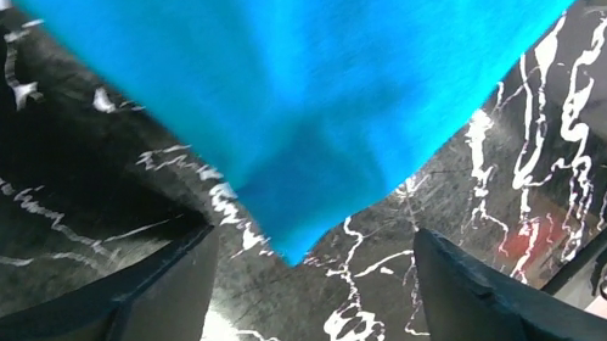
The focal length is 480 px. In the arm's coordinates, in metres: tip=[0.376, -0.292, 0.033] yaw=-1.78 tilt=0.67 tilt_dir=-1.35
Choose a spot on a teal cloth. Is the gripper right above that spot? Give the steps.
Teal cloth: at (312, 28)
Spot straight below the gripper: (277, 203)
Gap right in the picture ≈ -0.001 m
Gap up in the picture ≈ 0.065 m
Picture right, in the arm's axes = (cos(yaw), sin(yaw)) = (cos(-1.78), sin(-1.78)) = (-0.208, -0.978)
Picture up, in the arm's axes = (-sin(yaw), cos(yaw)) = (0.978, -0.208)
Move = gap right · picture right + gap up · picture up = -0.001 · (-0.208, -0.978) + 0.065 · (0.978, -0.208) = (0.064, -0.013) m
Target = tip + move = (0.376, -0.292) + (0.064, -0.013) = (0.440, -0.305) m
Length of the move = √(0.064² + (-0.013)²) = 0.065 m
Lined up (within 0.02 m)? 0.065 ≥ 0.02, so no
